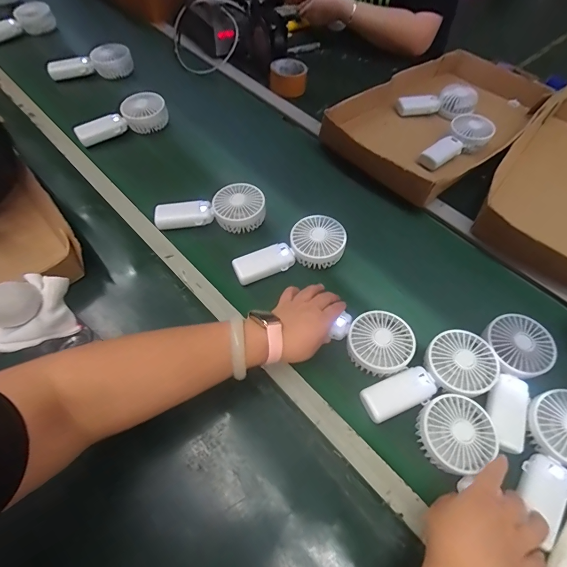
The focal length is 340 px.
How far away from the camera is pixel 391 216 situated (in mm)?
872

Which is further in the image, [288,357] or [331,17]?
[331,17]

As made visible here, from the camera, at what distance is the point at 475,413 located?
15.76 inches

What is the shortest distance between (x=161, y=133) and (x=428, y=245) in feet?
2.264

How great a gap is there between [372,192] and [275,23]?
0.433 meters

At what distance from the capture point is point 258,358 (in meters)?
0.380

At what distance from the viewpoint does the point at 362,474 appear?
1.257 feet

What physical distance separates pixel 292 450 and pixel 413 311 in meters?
0.645

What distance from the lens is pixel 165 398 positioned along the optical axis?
33.6 centimetres

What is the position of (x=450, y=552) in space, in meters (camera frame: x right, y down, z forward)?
(0.150, 0.242, 0.289)

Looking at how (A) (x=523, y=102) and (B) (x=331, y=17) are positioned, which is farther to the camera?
(B) (x=331, y=17)

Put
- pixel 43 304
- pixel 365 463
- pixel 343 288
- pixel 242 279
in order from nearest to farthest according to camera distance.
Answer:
pixel 43 304 → pixel 365 463 → pixel 242 279 → pixel 343 288

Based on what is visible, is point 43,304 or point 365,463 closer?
point 43,304

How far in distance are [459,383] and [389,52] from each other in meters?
0.919

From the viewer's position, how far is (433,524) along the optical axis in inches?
12.44

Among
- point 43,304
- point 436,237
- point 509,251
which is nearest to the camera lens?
point 43,304

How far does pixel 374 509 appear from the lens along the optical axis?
1.173ft

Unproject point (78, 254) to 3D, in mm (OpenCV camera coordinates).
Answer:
(-288, -40, 488)

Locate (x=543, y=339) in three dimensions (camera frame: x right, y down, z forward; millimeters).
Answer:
(353, 76, 450)

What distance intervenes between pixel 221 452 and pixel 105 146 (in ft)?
2.105

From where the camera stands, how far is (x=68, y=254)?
476mm

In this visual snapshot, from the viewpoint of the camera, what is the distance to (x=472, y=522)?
0.305m

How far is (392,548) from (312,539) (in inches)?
3.32
